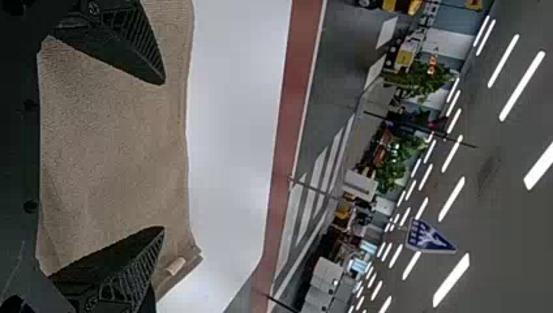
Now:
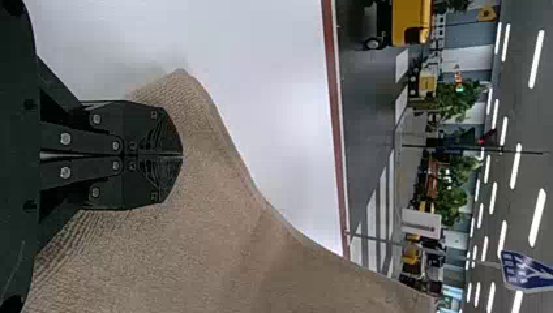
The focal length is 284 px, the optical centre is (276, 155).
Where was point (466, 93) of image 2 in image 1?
[435, 77]
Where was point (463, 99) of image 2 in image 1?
[430, 82]
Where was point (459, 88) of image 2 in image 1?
[431, 70]
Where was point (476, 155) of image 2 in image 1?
[425, 137]
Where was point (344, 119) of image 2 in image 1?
[316, 71]
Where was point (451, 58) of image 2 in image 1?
[434, 38]
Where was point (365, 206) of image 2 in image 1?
[315, 159]
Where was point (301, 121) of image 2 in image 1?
[255, 53]
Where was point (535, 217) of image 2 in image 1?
[450, 198]
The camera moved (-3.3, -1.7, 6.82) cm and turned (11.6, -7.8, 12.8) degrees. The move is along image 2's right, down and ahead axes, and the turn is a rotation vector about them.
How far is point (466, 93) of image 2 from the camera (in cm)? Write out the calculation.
Match in image 1: (435, 77)
Lens distortion: small
Without the rotation = (435, 77) rotated by (-11.6, 7.8, -12.8) degrees = (464, 94)
Shift in x = 464 - 466 = -2 px, too small to triangulate
Depth by eye: about 807.8 cm
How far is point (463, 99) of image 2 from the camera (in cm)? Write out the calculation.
Match in image 1: (430, 82)
Lens distortion: small
Without the rotation = (430, 82) rotated by (-11.6, 7.8, -12.8) degrees = (461, 100)
Shift in x = 461 - 463 = -2 px, too small to triangulate
Depth by eye: about 792.2 cm
